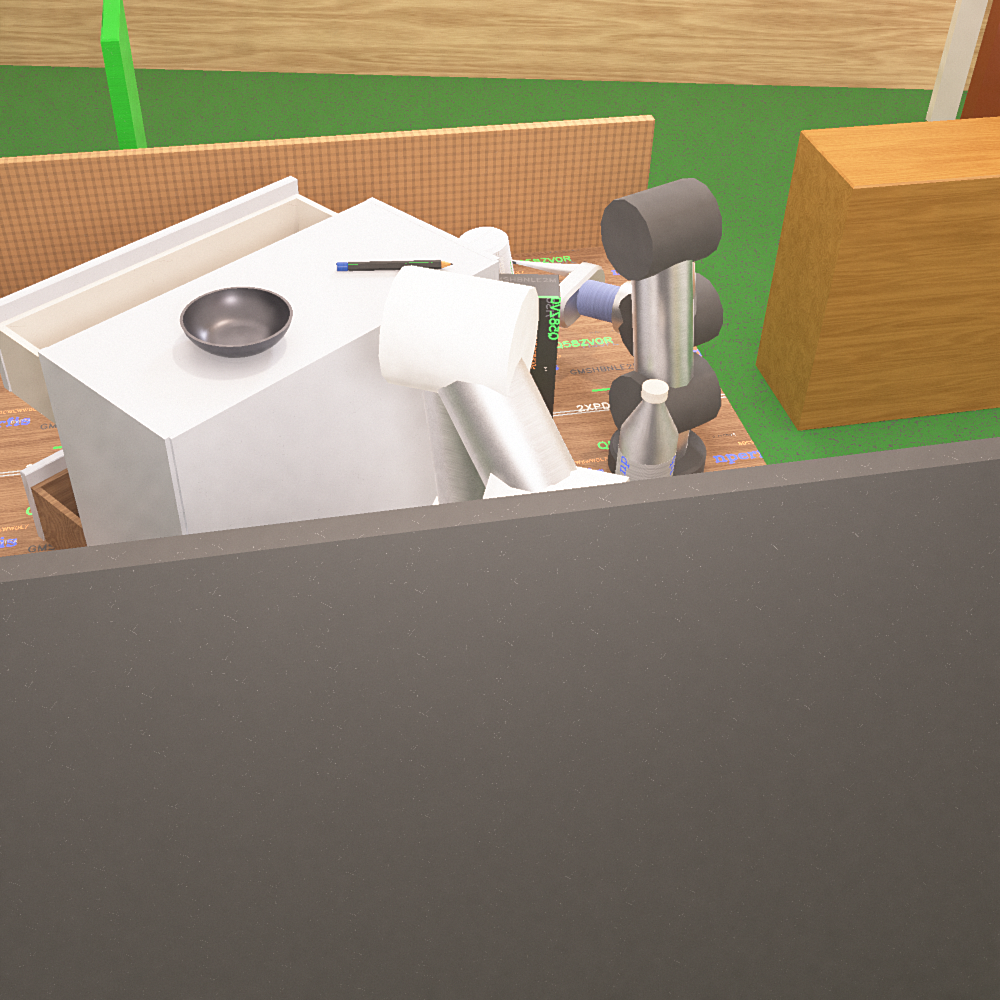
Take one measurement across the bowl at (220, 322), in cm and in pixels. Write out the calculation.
Actual size ≈ 10.6 cm
Endpoints: (180, 322), (290, 322)
Size in pixels = 290 − 180 = 110 px
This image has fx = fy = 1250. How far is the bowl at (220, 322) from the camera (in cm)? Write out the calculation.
Depth = focal length × actual size ÷ size in pixels = 1250 × 10.6 ÷ 110 = 120.5 cm
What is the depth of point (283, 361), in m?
1.21
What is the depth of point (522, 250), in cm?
209.4
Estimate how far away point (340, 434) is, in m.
1.30
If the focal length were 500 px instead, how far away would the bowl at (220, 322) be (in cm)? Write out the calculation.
Depth = focal length × actual size ÷ size in pixels = 500 × 10.6 ÷ 110 = 48.2 cm
